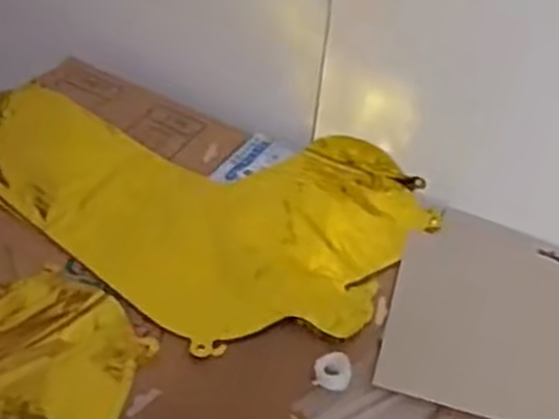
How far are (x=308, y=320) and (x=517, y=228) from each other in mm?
214

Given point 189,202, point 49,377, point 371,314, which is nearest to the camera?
point 49,377

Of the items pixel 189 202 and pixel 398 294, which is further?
pixel 189 202

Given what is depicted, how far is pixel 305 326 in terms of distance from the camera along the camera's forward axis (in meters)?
0.626

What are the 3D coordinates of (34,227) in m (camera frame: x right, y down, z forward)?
(-0.197, 0.015, 0.681)

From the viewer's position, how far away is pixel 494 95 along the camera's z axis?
675 mm

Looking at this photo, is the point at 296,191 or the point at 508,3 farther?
the point at 296,191

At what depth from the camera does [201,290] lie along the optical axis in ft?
2.109

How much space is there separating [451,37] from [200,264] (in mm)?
270

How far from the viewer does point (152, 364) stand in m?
0.593

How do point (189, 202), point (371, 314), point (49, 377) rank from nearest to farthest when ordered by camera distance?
point (49, 377) → point (371, 314) → point (189, 202)

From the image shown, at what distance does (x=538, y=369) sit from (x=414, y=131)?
22.4 centimetres

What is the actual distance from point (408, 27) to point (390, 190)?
0.149 meters

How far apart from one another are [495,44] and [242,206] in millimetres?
250

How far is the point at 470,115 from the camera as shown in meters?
0.689

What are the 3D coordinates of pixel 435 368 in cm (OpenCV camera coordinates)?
(11.4, 11.6, 60.5)

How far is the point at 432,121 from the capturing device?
0.703 m

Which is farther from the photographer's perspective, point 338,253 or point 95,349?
point 338,253

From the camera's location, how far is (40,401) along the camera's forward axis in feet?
1.857

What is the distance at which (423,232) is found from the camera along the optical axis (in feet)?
2.318

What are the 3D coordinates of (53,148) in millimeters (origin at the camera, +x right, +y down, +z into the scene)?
(-204, -55, 762)

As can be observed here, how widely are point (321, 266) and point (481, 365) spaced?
14.7 centimetres

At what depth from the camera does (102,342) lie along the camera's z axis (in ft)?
1.962
